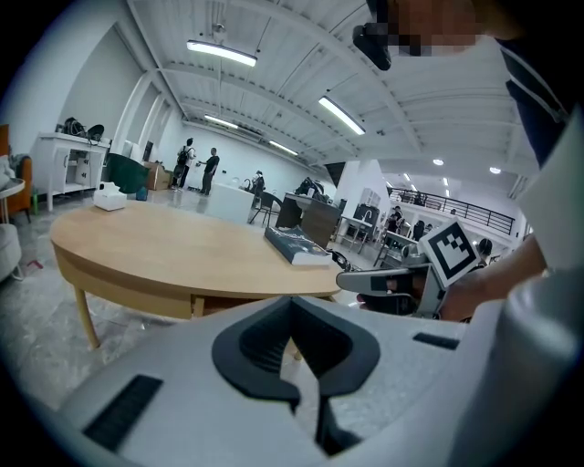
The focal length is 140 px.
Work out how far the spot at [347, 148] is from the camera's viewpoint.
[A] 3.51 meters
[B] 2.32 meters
[A]
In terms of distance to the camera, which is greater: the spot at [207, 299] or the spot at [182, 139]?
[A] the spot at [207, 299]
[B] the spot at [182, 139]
[B]
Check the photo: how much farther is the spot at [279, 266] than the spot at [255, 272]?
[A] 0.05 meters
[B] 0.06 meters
[B]
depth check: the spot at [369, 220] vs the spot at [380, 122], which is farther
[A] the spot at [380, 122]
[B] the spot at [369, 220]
[B]
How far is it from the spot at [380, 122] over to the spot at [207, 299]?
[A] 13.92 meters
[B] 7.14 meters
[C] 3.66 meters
[C]
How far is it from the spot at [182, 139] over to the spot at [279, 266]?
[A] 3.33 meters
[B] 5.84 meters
[B]
